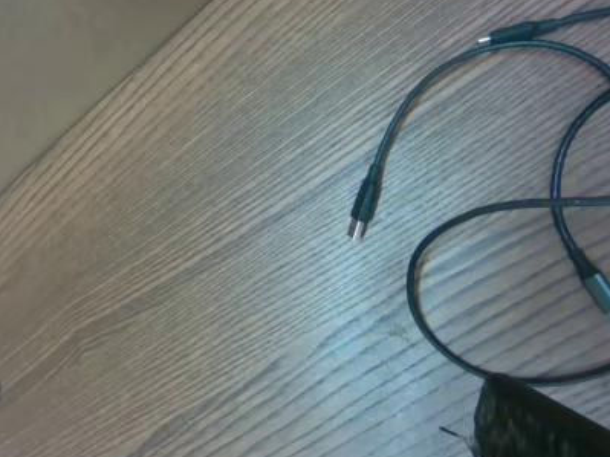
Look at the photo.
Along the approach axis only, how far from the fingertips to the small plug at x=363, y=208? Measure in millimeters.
228 mm
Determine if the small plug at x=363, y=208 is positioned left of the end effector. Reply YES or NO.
NO
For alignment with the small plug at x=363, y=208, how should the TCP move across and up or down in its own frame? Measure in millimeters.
80 mm to the right; 61 mm down
